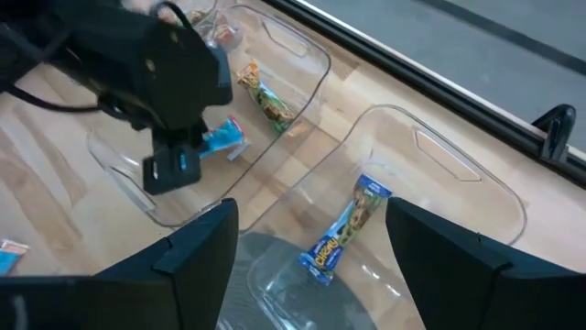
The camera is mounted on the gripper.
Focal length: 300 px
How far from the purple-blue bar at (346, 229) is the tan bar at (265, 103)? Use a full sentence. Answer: The distance of the tan bar at (265, 103) from the purple-blue bar at (346, 229) is about 7.9 in.
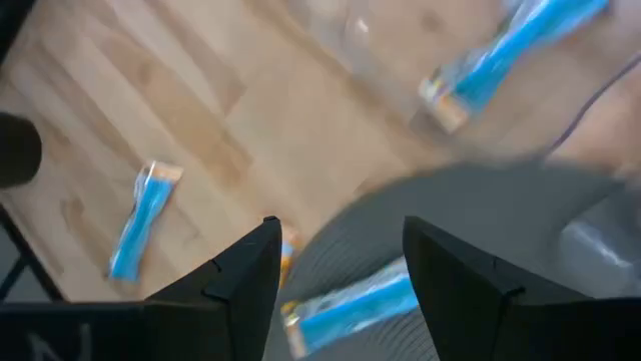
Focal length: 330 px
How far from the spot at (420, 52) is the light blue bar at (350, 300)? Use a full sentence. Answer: The distance of the light blue bar at (350, 300) from the spot at (420, 52) is about 7.6 in.
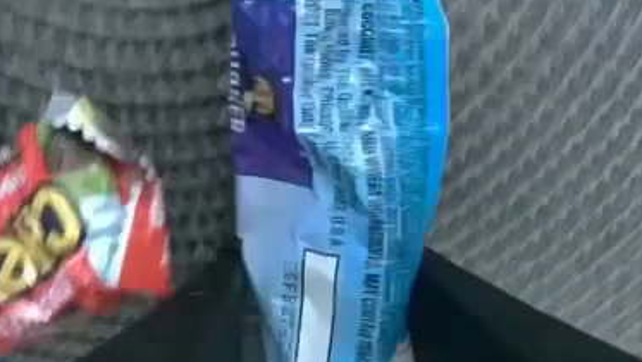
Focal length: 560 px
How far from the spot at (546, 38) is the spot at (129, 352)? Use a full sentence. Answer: The distance of the spot at (129, 352) from the spot at (546, 38) is about 3.5 in.
